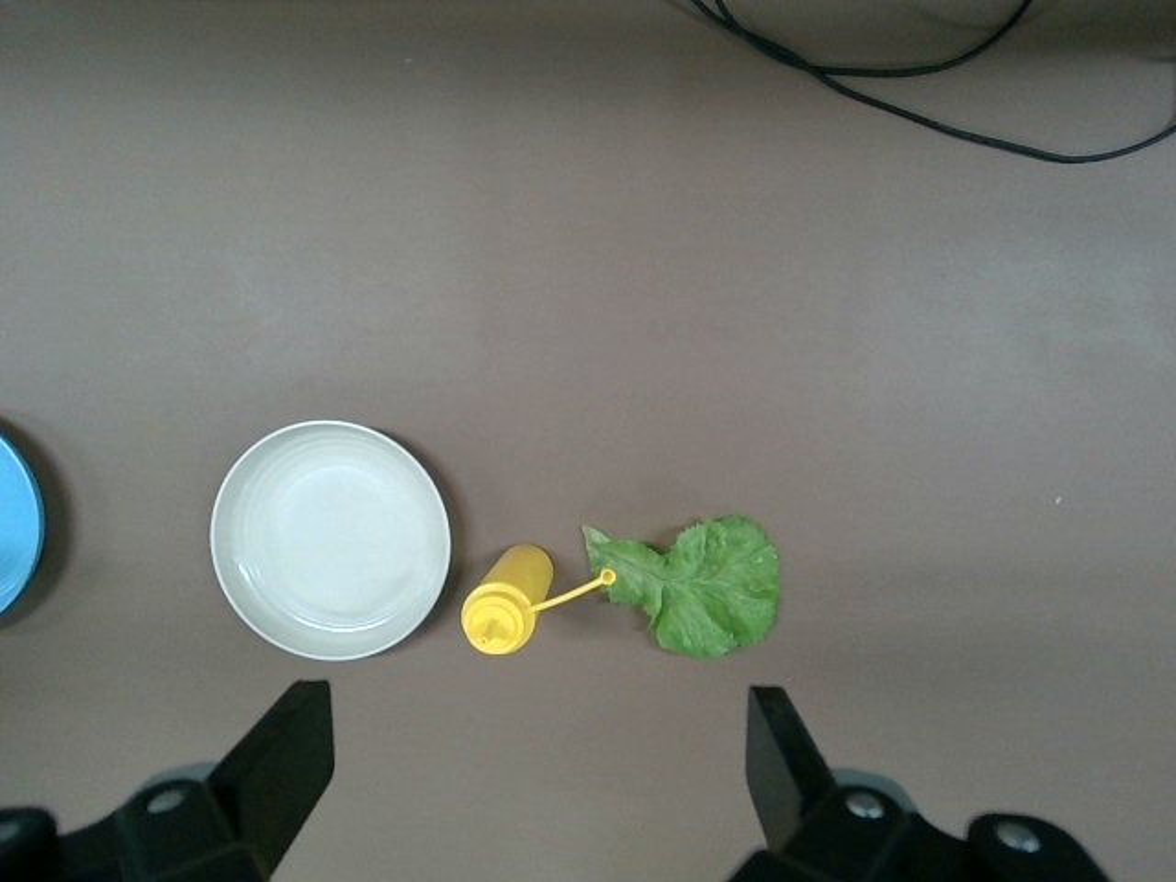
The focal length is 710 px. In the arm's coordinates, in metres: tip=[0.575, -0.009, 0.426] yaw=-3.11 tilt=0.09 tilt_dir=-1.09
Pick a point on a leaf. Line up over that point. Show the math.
Leaf: pixel (708, 596)
Where the gripper would land: (596, 498)
Error right in the picture ≈ 0.091 m
Error up in the picture ≈ -0.080 m
Picture right, in the arm's axes = (cos(yaw), sin(yaw)) = (cos(-3.11), sin(-3.11)) = (-1.000, -0.032)
Picture up, in the arm's axes = (-sin(yaw), cos(yaw)) = (0.032, -1.000)
Move = error right · picture right + error up · picture up = 0.091 · (-1.000, -0.032) + (-0.080) · (0.032, -1.000) = (-0.094, 0.077) m
New position = tip + move = (0.575, -0.009) + (-0.094, 0.077) = (0.481, 0.068) m
Length of the move = √((-0.094)² + 0.077²) = 0.122 m
Lined up to begin with (within 0.02 m)? 0.122 ≥ 0.02, so no
